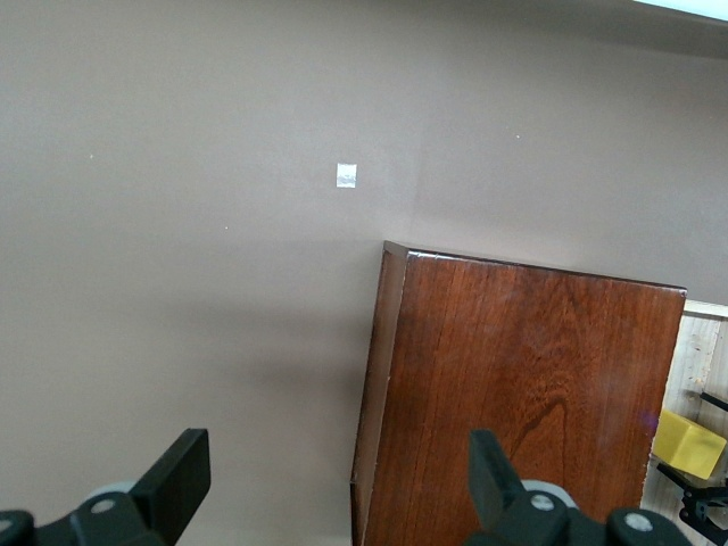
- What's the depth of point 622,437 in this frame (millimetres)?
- about 403 mm
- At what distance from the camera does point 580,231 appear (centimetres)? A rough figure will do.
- about 59 cm
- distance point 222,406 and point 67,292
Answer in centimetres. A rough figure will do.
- about 24 cm
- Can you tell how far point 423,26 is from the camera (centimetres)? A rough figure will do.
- about 55 cm
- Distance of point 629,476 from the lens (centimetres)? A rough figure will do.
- about 41 cm
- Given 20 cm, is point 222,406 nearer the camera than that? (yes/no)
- no
